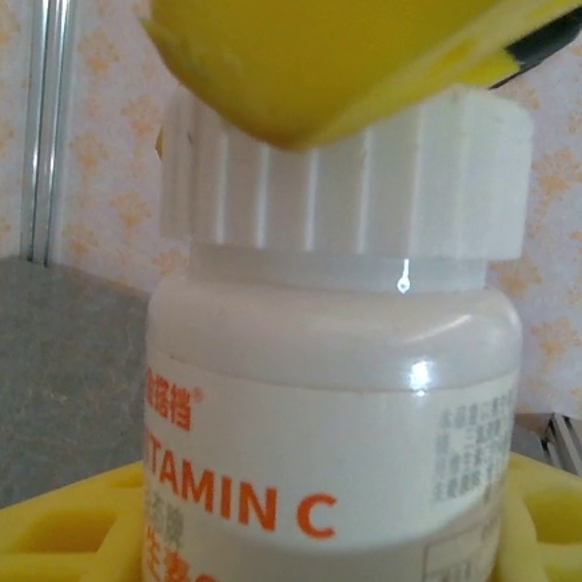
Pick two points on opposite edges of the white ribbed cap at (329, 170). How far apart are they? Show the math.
Physical size: about 4.1 cm
Endpoints: (163, 167), (527, 174)
Size in pixels = sqrt((527 - 163)^2 + (174 - 167)^2) = 364 px
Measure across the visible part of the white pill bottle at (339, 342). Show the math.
Physical size: about 4.2 cm
Endpoints: (149, 334), (520, 350)
Size in pixels = sqrt((520 - 149)^2 + (350 - 334)^2) = 371 px
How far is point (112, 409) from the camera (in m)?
0.46
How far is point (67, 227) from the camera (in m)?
0.73
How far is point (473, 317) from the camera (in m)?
0.06
